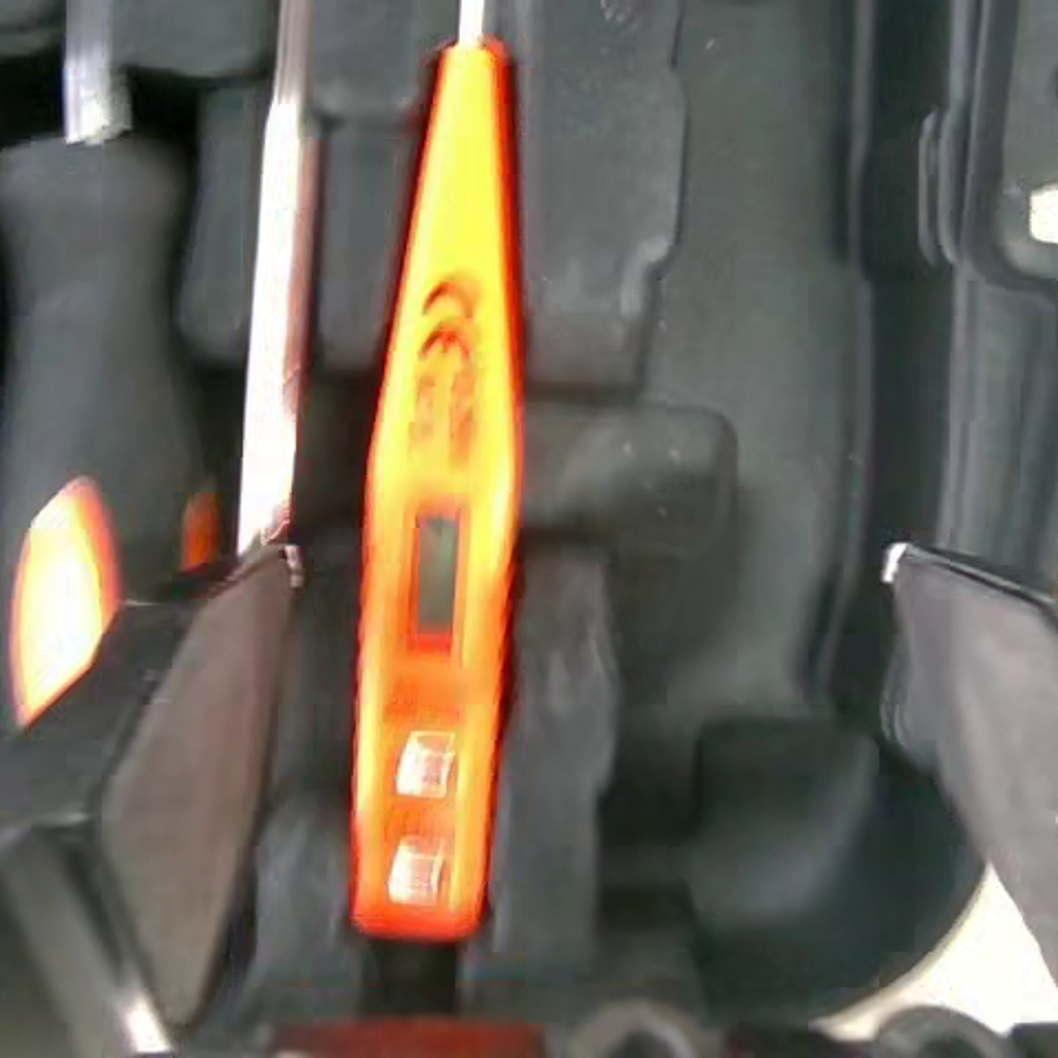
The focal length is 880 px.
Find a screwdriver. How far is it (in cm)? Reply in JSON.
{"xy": [445, 456], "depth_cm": 9.8}
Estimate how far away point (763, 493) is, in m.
0.120
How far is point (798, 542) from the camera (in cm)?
12.1
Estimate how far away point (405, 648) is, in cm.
9.9
